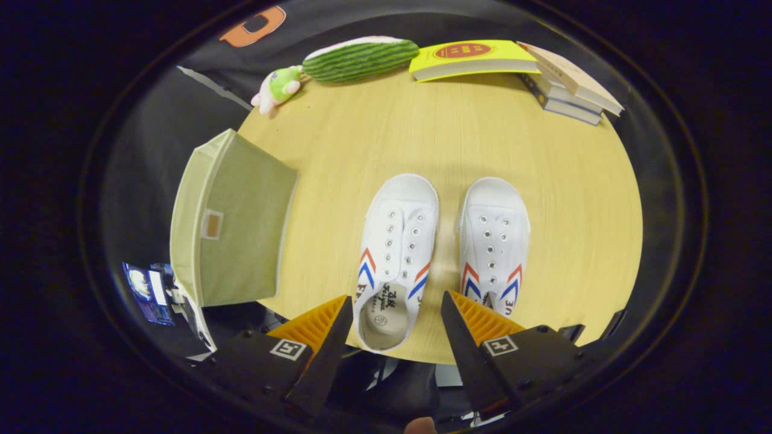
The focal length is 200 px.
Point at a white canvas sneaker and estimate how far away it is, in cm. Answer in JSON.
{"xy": [403, 213], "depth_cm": 21.9}
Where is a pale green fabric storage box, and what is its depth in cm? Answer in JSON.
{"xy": [237, 184], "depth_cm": 20.9}
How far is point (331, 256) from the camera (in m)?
0.28
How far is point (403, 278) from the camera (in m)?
0.20
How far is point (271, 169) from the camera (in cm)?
26.8
